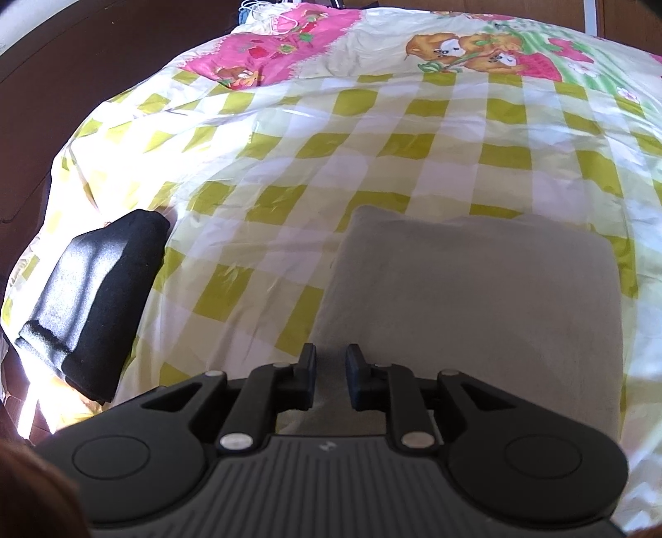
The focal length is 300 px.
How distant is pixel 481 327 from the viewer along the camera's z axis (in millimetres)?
144

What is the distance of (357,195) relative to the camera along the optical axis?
0.28m

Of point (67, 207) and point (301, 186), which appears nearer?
point (301, 186)

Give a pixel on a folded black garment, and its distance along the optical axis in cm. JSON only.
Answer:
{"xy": [91, 302], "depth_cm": 29.8}

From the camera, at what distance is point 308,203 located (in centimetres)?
29.7

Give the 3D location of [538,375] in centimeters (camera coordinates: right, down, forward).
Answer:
(10.7, 4.9, 12.4)

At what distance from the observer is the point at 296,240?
0.900 feet

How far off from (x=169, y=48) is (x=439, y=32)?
2.605ft

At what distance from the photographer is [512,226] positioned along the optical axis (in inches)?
7.07

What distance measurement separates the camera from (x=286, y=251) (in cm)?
27.1

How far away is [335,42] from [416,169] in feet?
2.13

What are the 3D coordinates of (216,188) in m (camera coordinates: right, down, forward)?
(-0.144, -0.118, 0.377)

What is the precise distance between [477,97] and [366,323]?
38.2 cm

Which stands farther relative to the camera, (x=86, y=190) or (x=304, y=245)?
(x=86, y=190)

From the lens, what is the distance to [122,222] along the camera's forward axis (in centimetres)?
34.9

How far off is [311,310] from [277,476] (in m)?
0.19

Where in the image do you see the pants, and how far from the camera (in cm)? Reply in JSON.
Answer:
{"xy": [476, 298], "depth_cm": 15.3}

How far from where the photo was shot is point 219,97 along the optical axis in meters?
0.48

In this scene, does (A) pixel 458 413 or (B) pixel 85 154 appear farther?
(B) pixel 85 154
